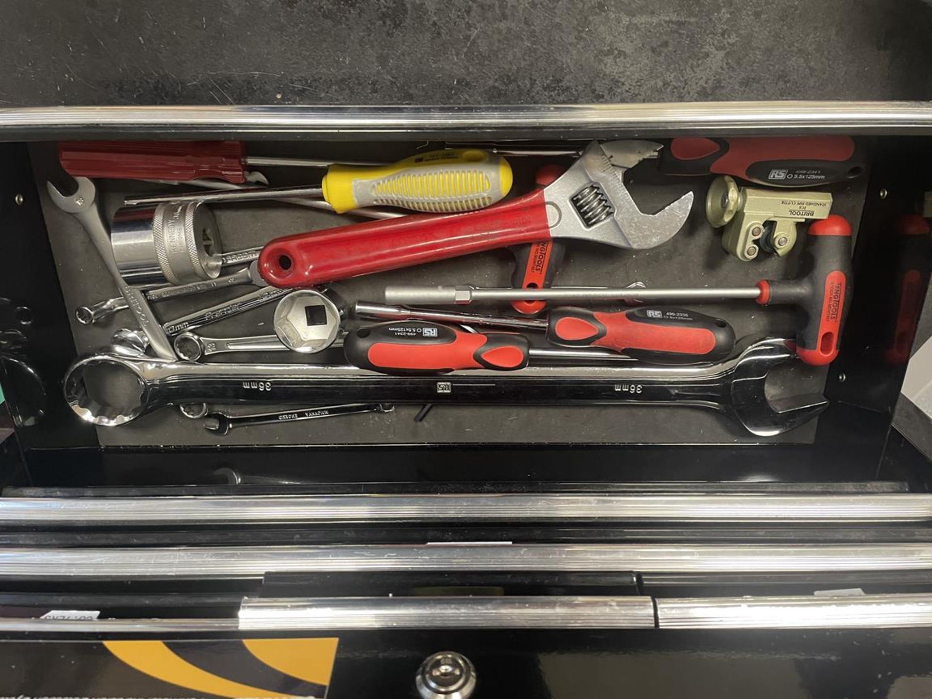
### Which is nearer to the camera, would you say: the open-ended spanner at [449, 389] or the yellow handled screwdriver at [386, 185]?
yellow handled screwdriver

